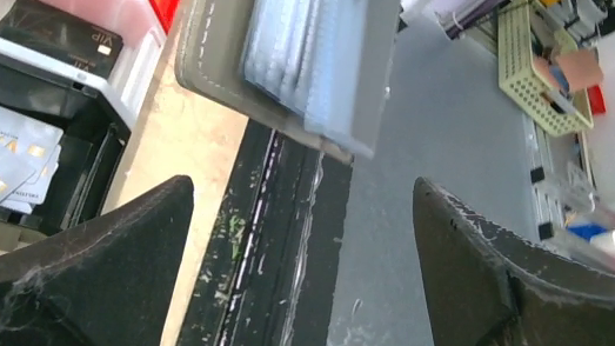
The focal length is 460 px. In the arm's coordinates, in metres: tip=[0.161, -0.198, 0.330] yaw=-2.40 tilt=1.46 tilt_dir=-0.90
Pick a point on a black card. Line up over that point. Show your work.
Black card: pixel (34, 24)
Where the gripper would land: (107, 332)
Error right in the picture ≈ -0.135 m
Error up in the picture ≈ 0.249 m
Picture right, in the arm's axes = (cos(yaw), sin(yaw)) = (cos(-2.40), sin(-2.40)) = (-0.737, -0.675)
Picture up, in the arm's axes = (-sin(yaw), cos(yaw)) = (0.675, -0.737)
Move = error right × picture right + error up × picture up = -0.135 × (-0.737, -0.675) + 0.249 × (0.675, -0.737) = (0.268, -0.092) m
Goal = tip + move = (0.161, -0.198) + (0.268, -0.092) = (0.429, -0.290) m
Length of the move = √(0.268² + (-0.092)²) = 0.283 m
Lined up already (within 0.02 m)? 0.283 ≥ 0.02, so no
